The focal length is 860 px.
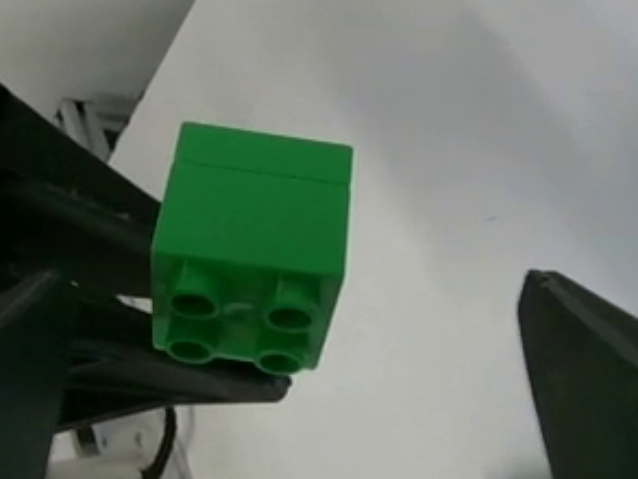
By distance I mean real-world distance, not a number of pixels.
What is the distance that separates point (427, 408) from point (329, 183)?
272mm

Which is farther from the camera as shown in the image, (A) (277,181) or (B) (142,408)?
(B) (142,408)

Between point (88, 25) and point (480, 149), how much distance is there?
42.1cm

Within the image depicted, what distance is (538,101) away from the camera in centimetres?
35.7

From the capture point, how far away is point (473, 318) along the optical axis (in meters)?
0.384

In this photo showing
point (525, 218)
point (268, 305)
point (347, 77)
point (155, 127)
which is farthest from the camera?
point (155, 127)

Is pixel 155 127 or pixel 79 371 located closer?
pixel 79 371

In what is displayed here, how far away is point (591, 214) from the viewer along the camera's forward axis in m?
0.338

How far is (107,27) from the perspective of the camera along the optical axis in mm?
694

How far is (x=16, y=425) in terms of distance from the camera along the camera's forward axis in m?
0.115

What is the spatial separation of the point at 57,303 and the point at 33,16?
585mm

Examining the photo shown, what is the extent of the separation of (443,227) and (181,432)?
260 mm

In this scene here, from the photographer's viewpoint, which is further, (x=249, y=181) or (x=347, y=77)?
(x=347, y=77)

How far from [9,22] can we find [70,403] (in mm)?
530

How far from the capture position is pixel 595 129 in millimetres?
337

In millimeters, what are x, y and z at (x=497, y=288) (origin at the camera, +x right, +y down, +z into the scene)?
(77, 21, 374)

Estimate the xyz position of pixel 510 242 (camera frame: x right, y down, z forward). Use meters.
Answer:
(0.082, 0.001, 0.368)

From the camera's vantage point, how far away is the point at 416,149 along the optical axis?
0.412 metres

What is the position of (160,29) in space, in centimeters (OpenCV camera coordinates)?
(-13.5, -17.8, 71.4)

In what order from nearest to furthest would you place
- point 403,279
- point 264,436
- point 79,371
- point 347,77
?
point 79,371 < point 403,279 < point 347,77 < point 264,436

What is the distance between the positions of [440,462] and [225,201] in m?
0.281

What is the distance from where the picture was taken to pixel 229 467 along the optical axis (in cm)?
52.7

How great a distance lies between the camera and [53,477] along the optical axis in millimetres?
531
